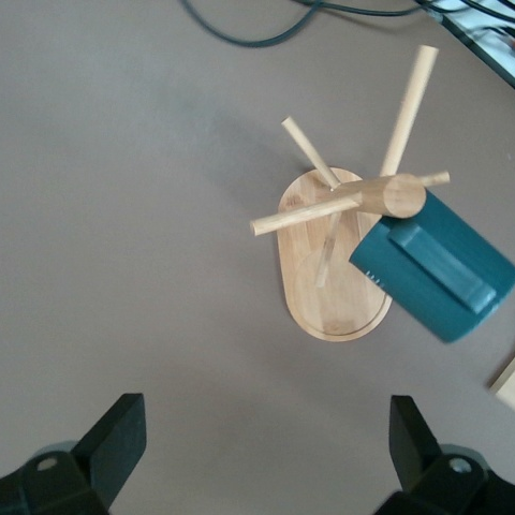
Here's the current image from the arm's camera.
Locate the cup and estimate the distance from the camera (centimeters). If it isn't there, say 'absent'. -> (435, 269), 25.6 cm
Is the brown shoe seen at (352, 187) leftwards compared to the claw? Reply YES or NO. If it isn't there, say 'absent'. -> absent
